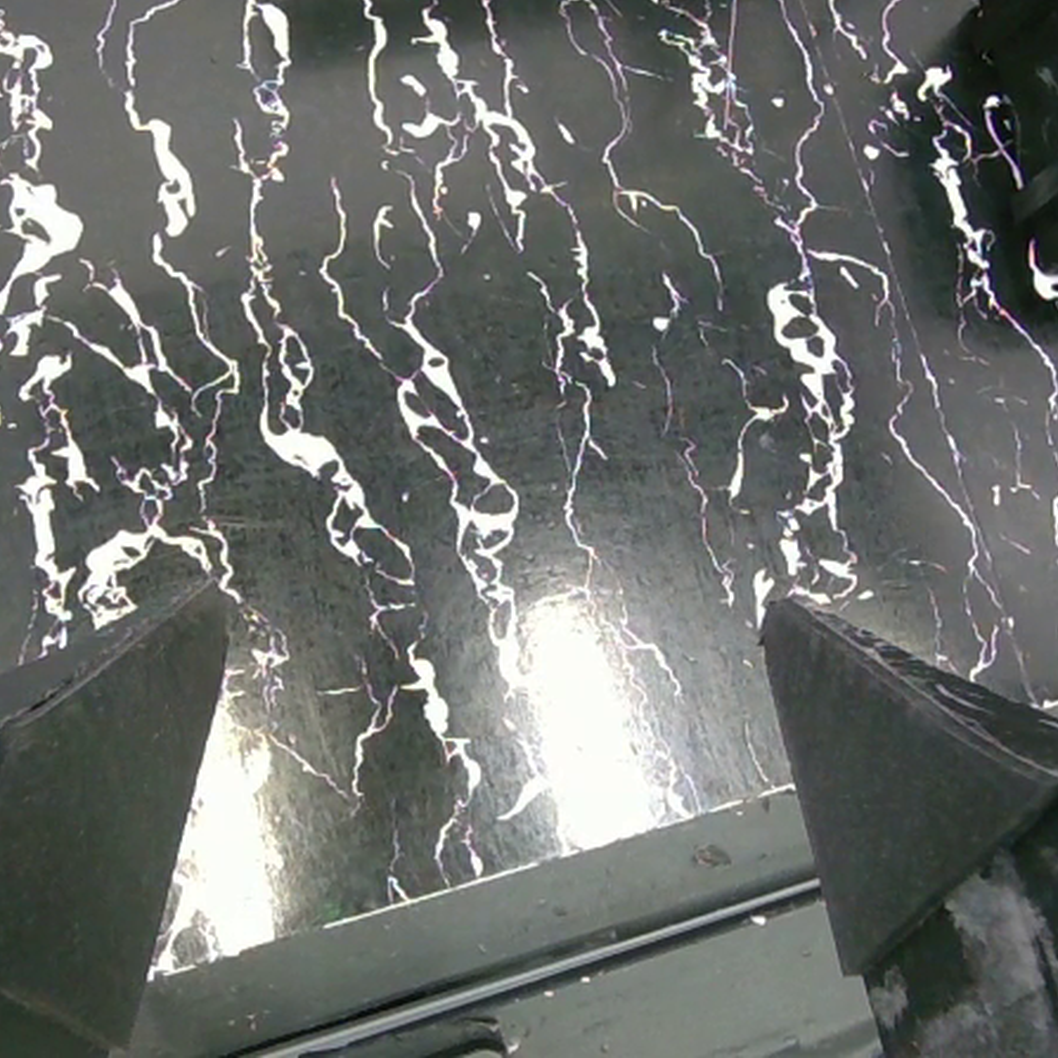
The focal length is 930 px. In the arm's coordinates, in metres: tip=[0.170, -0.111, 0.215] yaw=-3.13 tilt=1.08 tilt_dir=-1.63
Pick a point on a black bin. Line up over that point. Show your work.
Black bin: pixel (1054, 27)
Going straight down, the gripper lands at: (437, 662)
Offset right in the image ≈ 0.256 m
Offset up in the image ≈ 0.272 m
Image right, in the arm's axes = (cos(yaw), sin(yaw)) = (cos(-3.13), sin(-3.13)) = (-1.000, -0.012)
Image up, in the arm's axes = (-sin(yaw), cos(yaw)) = (0.012, -1.000)
Move = offset right × image right + offset up × image up = 0.256 × (-1.000, -0.012) + 0.272 × (0.012, -1.000) = (-0.253, -0.275) m
New position = tip + move = (0.170, -0.111) + (-0.253, -0.275) = (-0.083, -0.386) m
Distance to move = √((-0.253)² + (-0.275)²) = 0.374 m
Lined up to begin with (within 0.02 m)? 0.374 ≥ 0.02, so no
